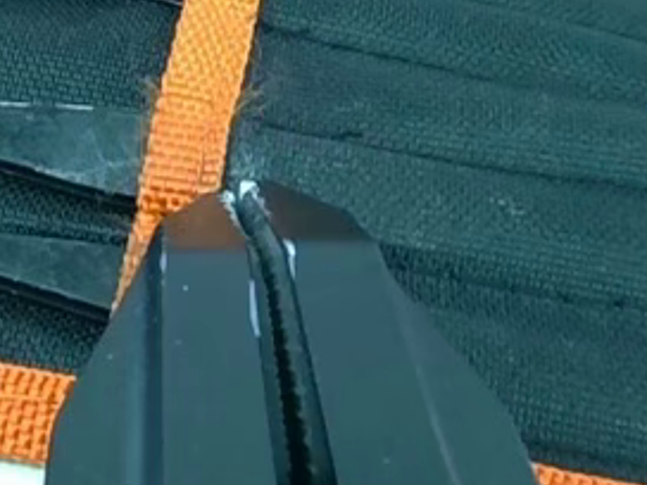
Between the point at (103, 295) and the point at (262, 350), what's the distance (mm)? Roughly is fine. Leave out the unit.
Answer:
37
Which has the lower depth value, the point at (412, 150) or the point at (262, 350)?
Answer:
point at (262, 350)
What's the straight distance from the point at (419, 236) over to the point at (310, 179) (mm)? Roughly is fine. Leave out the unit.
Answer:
14
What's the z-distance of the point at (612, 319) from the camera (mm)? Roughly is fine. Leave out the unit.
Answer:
113
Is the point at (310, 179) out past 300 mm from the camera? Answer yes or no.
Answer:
no
